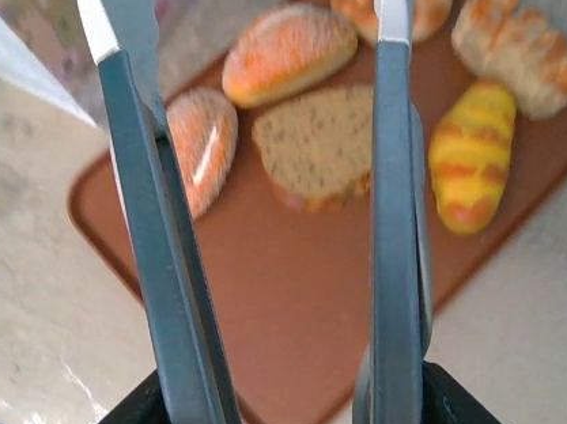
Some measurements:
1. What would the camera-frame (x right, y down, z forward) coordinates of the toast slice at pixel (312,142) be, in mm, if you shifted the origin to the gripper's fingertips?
(15, -84, 310)
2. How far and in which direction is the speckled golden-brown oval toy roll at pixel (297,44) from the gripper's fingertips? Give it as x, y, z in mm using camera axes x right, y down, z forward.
(4, -157, 302)
